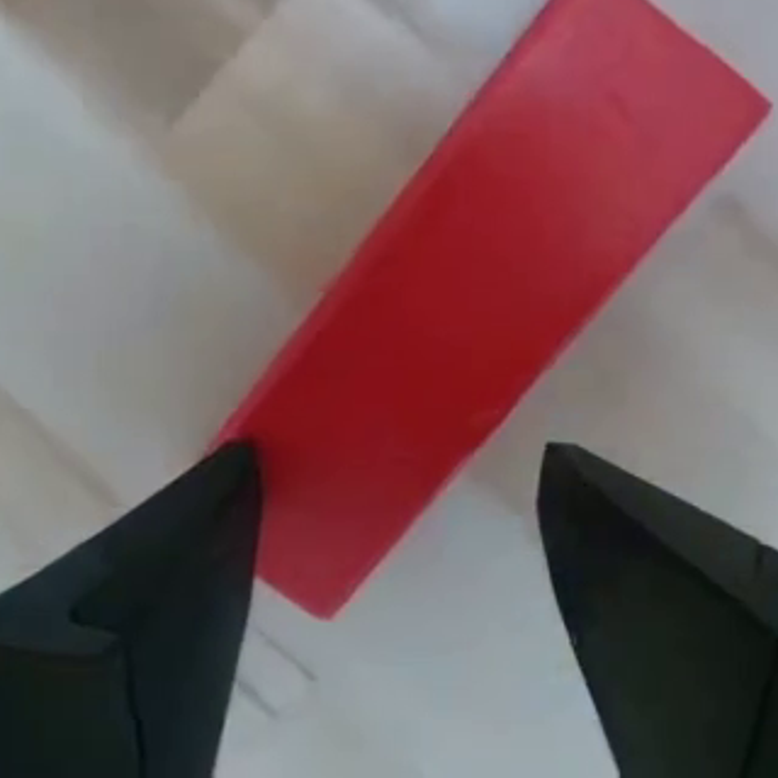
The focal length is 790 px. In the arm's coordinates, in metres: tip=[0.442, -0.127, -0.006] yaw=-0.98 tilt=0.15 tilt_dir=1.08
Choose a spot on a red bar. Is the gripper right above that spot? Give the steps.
Red bar: pixel (485, 385)
Going straight down, the gripper lands at: (404, 482)
Gap right in the image ≈ 0.010 m
Gap up in the image ≈ 0.016 m
Image right, in the arm's axes = (cos(yaw), sin(yaw)) = (cos(-0.98), sin(-0.98)) = (0.557, -0.830)
Image up, in the arm's axes = (-sin(yaw), cos(yaw)) = (0.830, 0.557)
Move = gap right × image right + gap up × image up = 0.010 × (0.557, -0.830) + 0.016 × (0.830, 0.557) = (0.019, 0.001) m
Goal = tip + move = (0.442, -0.127) + (0.019, 0.001) = (0.461, -0.126) m
Length of the move = √(0.019² + 0.001²) = 0.019 m
Lined up (within 0.02 m)? 0.019 < 0.02, so yes
